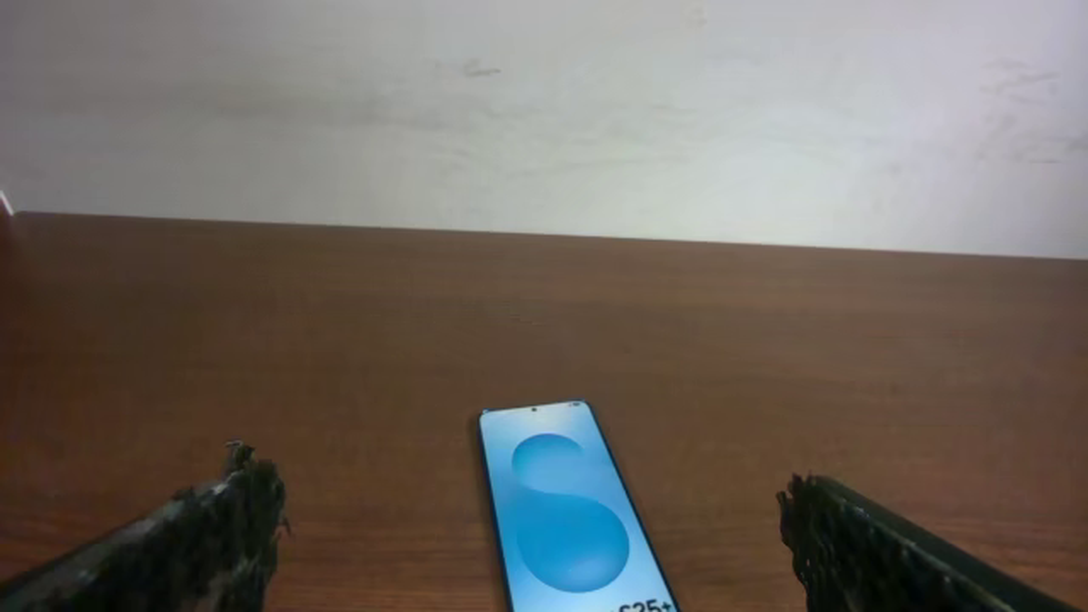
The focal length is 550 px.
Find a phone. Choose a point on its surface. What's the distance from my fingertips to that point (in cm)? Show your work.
Where the fingertips would meet: at (540, 502), depth ≈ 9.5 cm
Phone: at (575, 551), depth ≈ 27.1 cm
Forward = object depth - fingertip depth = 27.1 - 9.5 = 17.6 cm
Right of the fingertips ≈ 1.5 cm
Down from the fingertips ≈ 8.7 cm
Straight-line distance = √(forward² + right² + down²) = √(17.6² + 1.5² + 8.7²) = 19.7 cm
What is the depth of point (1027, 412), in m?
0.401
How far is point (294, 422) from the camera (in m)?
0.350
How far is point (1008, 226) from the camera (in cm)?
63.5
